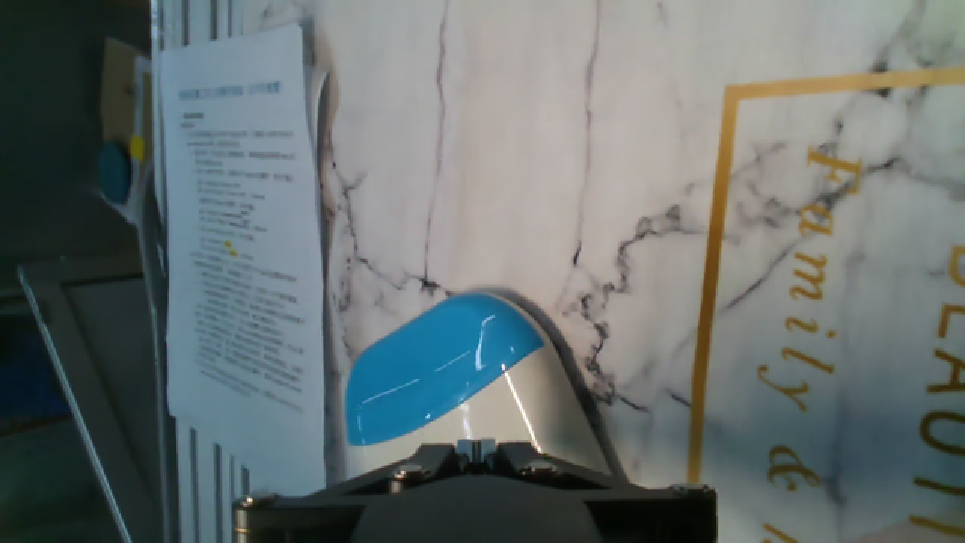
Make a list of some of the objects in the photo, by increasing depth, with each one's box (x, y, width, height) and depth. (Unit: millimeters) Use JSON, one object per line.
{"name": "blue and white case", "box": [345, 293, 264, 184], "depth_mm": 311}
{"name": "white printed paper", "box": [161, 26, 163, 467], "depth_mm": 490}
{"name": "gray metal frame", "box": [20, 256, 144, 287], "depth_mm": 972}
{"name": "blue round object", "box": [98, 142, 33, 62], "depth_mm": 1617}

